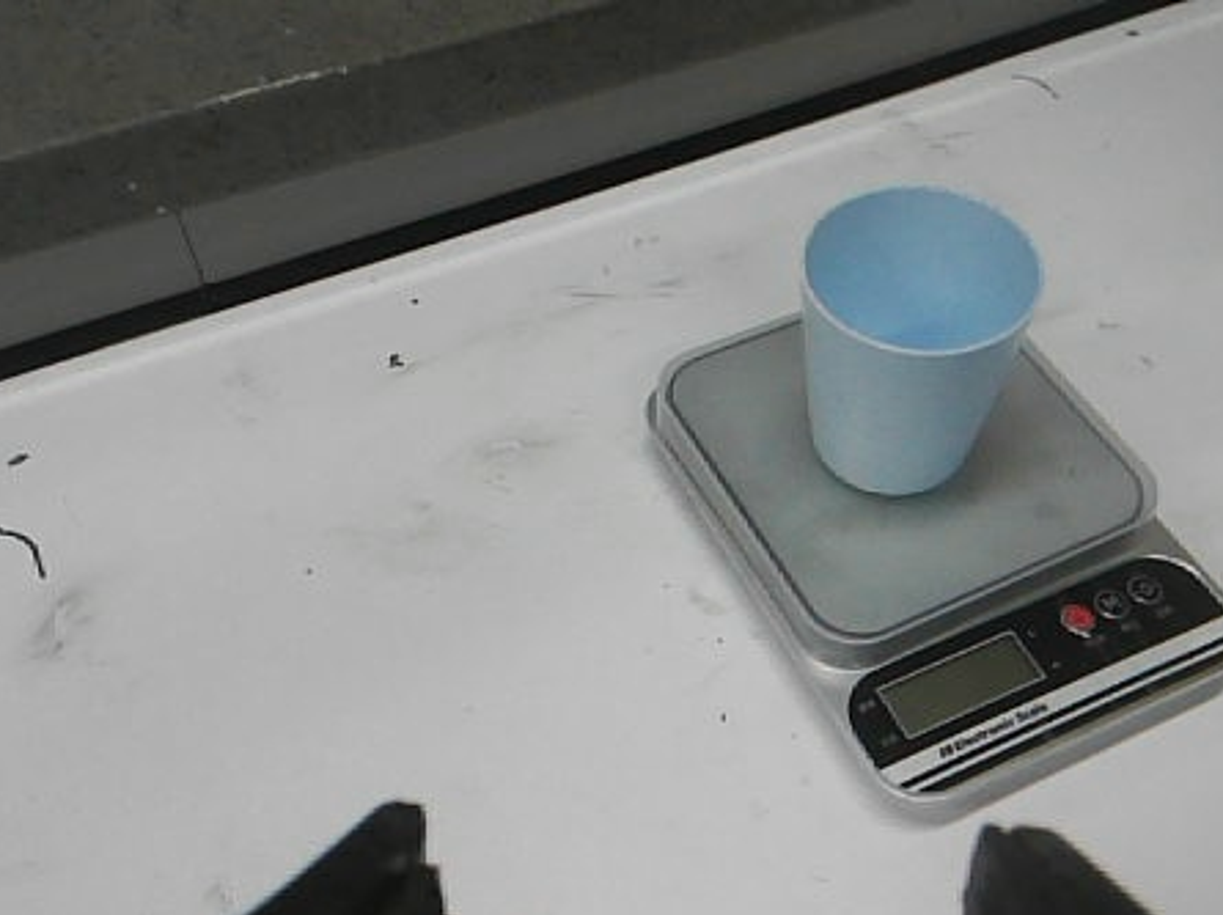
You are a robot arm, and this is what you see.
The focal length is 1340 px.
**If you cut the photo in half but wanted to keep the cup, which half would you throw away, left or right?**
Left.

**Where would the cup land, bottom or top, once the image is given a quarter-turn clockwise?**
Bottom.

